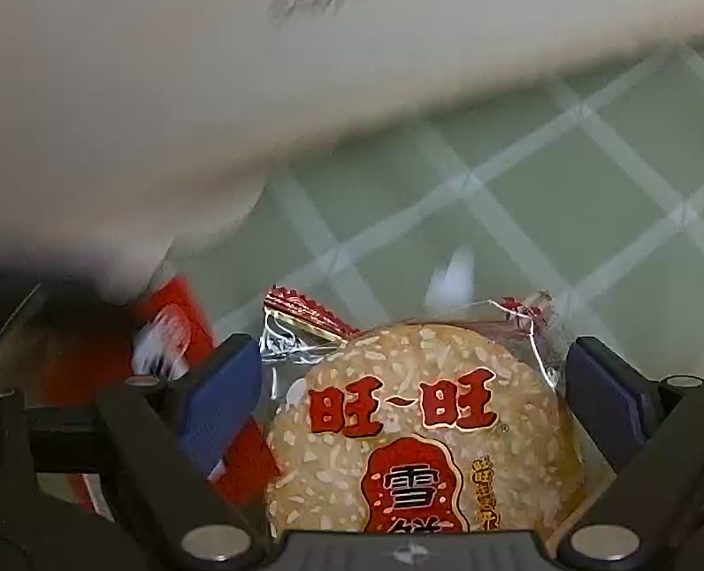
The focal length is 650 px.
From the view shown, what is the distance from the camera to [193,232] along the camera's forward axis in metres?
0.205

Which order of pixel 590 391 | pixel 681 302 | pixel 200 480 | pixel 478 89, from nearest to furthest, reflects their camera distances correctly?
pixel 200 480 → pixel 590 391 → pixel 681 302 → pixel 478 89

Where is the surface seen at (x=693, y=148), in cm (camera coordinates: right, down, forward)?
(11.2, -4.3, 19.2)

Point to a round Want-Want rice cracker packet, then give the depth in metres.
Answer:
(422,435), 0.119 metres

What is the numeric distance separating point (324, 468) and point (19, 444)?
0.188ft

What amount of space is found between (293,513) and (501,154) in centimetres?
13.3

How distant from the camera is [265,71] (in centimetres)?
17.9

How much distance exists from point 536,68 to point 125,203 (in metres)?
0.135

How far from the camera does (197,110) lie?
18.2cm

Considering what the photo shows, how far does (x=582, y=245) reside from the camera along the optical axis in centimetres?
18.6

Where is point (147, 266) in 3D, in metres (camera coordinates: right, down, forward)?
(-0.064, -0.005, 0.199)

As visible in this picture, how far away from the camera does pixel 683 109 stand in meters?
0.198

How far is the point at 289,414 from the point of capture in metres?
0.121

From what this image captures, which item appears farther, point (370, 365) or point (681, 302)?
point (681, 302)

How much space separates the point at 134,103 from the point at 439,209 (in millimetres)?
96

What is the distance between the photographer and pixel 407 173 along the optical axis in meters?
0.204

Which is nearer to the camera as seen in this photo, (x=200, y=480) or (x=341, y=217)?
(x=200, y=480)

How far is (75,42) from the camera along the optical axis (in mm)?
165
